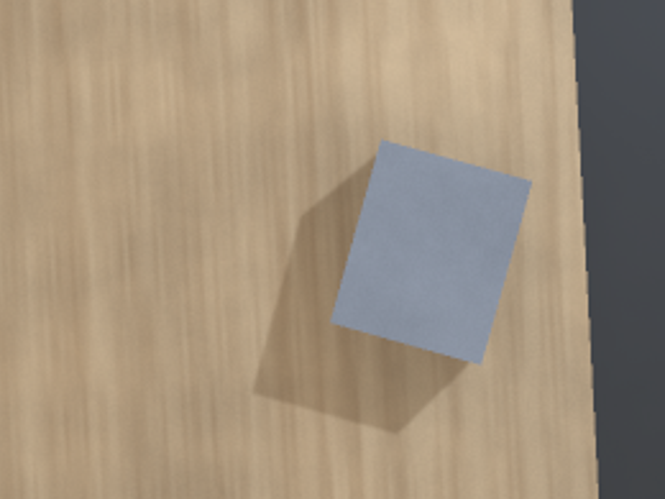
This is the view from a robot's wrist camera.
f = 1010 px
Kindly provide the distance between the point at <620, 136> and the block at pixel <430, 252>. Report lengths in inches. Round it. 3 in.
Kindly provide the distance between the point at <374, 420> and the point at <83, 254>. Report lengths in inches. Round it. 5 in.
Kindly provide the distance between the point at <326, 275> and the point at <126, 323>. Report lengths in inches. Round it. 3 in.
Kindly provide the distance between the point at <584, 78> and the point at <90, 310>. Report lengths in inches. Round it. 7 in.
The point at <126, 323> — depth (inches)? Round it. 14 in.
